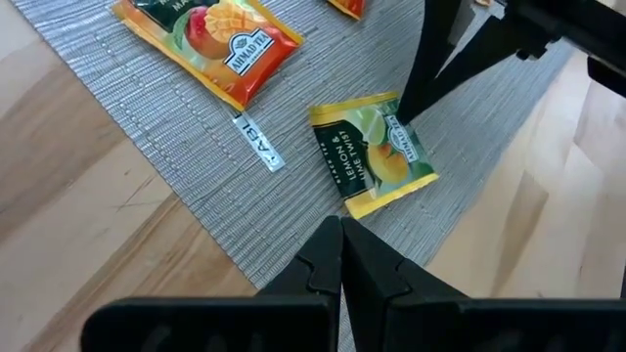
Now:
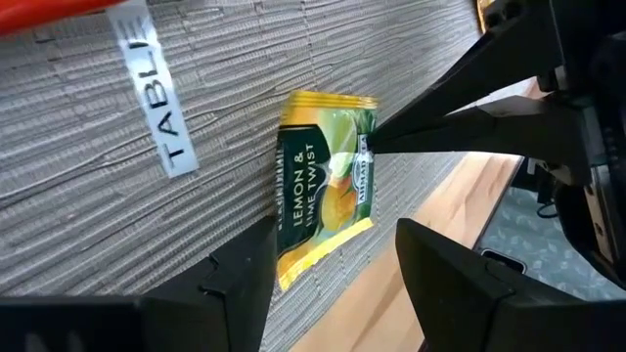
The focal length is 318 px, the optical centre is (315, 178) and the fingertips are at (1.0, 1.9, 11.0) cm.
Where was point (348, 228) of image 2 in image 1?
[414, 181]
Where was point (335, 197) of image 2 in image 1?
[380, 158]
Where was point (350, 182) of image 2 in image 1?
[391, 147]
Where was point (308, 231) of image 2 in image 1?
[366, 183]
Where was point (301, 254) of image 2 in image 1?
[367, 200]
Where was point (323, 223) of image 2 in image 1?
[379, 178]
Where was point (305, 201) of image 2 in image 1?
[352, 164]
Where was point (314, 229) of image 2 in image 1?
[372, 182]
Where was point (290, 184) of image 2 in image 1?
[335, 155]
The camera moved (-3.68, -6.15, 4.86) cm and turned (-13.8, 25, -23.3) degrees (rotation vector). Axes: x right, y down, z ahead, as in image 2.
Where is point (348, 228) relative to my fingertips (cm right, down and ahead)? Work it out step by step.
In image 1: (414, 181)
Lens distortion: small
Corrected for the turn = (414, 181) rotated by (13.8, -25, 23.3) degrees = (282, 116)
Disparity in y = 116 - 228 = -112 px
Pixels from centre = 116 - 178 = -62 px
Depth = (focal length * move down - pixels from centre * move ahead) / disparity = (318 * (-6.15) - (-62) * 4.86) / (-112) = (-1955.7 - (-301.32)) / (-112) = -1654.38 / (-112) = 14.8 cm
Right of the camera = (x - centre x) * depth / focal length = (348 - 315) * 14.8 / 318 = 1.5 cm
Down from the camera = (y - centre y) * depth / focal length = (228 - 178) * 14.8 / 318 = 2.3 cm
Offset = (right, down, depth) - fingertips = (1.5, 2.3, 14.8) - (1.0, 1.9, 11.0) = (0.5, 0.4, 3.8) cm
Would closing now pinch that exact spot? no
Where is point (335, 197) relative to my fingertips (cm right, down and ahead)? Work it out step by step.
In image 1: (380, 158)
Lens distortion: small
Corrected for the turn = (380, 158) rotated by (13.8, -25, 23.3) degrees = (261, 79)
Disparity in y = 79 - 197 = -118 px
Pixels from centre = 79 - 178 = -99 px
Depth = (focal length * move down - pixels from centre * move ahead) / disparity = (318 * (-6.15) - (-99) * 4.86) / (-118) = (-1955.7 - (-481.14)) / (-118) = -1474.56 / (-118) = 12.5 cm
Right of the camera = (x - centre x) * depth / focal length = (335 - 315) * 12.5 / 318 = 0.8 cm
Down from the camera = (y - centre y) * depth / focal length = (197 - 178) * 12.5 / 318 = 0.7 cm
Offset = (right, down, depth) - fingertips = (0.8, 0.7, 12.5) - (1.0, 1.9, 11.0) = (-0.2, -1.2, 1.5) cm
Would closing now pinch that exact spot? no
